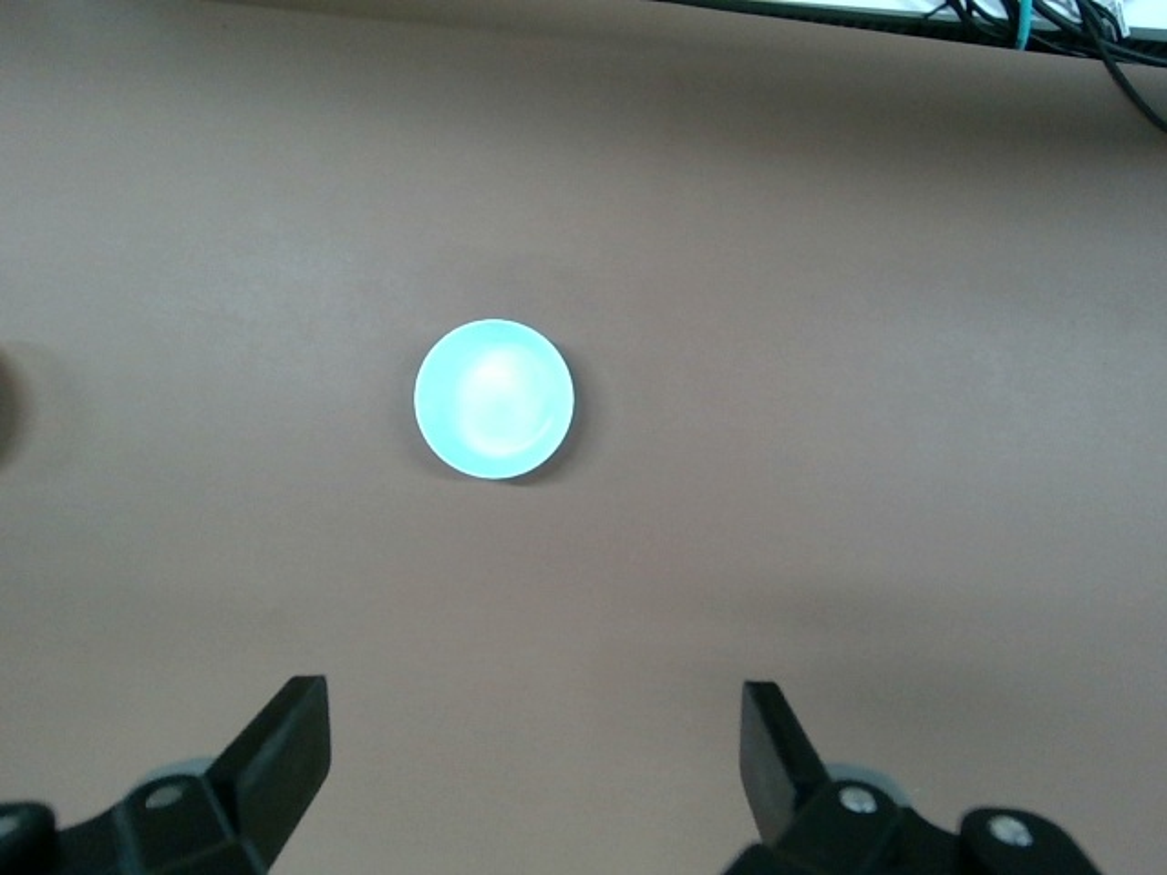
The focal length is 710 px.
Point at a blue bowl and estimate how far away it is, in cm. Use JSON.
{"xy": [493, 392], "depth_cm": 56.8}
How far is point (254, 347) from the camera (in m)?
0.577
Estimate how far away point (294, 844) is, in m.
0.591
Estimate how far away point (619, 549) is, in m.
0.582
